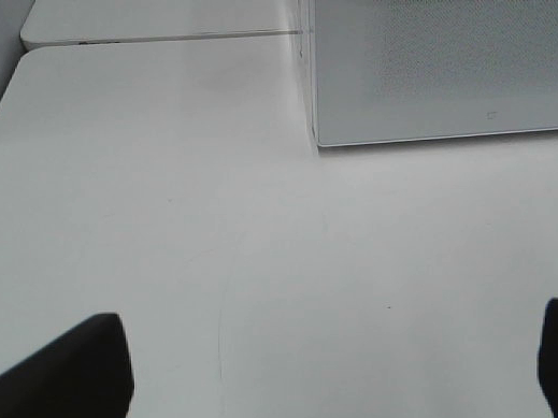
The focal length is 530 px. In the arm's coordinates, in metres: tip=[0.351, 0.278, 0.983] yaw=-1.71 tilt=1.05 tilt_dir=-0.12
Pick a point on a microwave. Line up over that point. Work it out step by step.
Microwave: pixel (397, 70)
Spot straight below the gripper: below the picture
Offset right in the picture ≈ 0.054 m
Offset up in the picture ≈ 0.373 m
Picture right, in the arm's axes = (cos(yaw), sin(yaw)) = (cos(-1.71), sin(-1.71)) = (-0.139, -0.990)
Picture up, in the arm's axes = (-sin(yaw), cos(yaw)) = (0.990, -0.139)
Move = offset right * picture right + offset up * picture up = 0.054 * (-0.139, -0.990) + 0.373 * (0.990, -0.139) = (0.362, -0.105) m
Goal = tip + move = (0.351, 0.278) + (0.362, -0.105) = (0.713, 0.173) m
Length of the move = sqrt(0.362^2 + (-0.105)^2) = 0.377 m
Lined up to begin with (within 0.02 m)? 0.377 >= 0.02, so no
